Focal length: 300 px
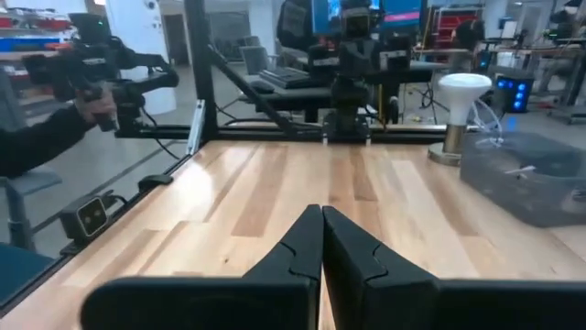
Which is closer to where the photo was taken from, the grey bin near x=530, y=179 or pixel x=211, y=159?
the grey bin near x=530, y=179
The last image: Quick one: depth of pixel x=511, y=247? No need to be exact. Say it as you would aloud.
thirty-eight centimetres
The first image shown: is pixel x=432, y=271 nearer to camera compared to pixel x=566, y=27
yes
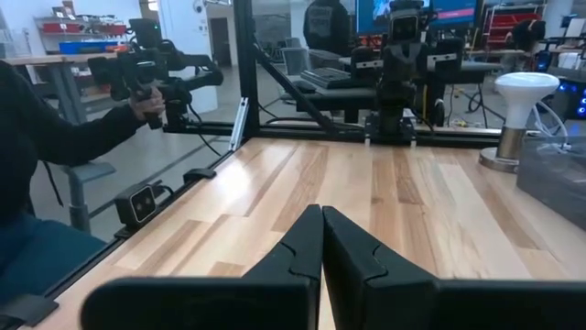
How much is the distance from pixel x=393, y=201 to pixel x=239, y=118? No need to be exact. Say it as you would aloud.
forty-four centimetres
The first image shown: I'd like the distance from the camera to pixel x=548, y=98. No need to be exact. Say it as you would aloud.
four hundred thirteen centimetres
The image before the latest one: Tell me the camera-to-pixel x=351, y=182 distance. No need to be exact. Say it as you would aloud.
fifty-six centimetres
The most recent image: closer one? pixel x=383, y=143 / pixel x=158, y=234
pixel x=158, y=234
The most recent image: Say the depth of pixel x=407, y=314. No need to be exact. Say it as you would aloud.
four centimetres
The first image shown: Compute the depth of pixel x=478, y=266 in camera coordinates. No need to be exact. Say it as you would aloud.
thirty-five centimetres
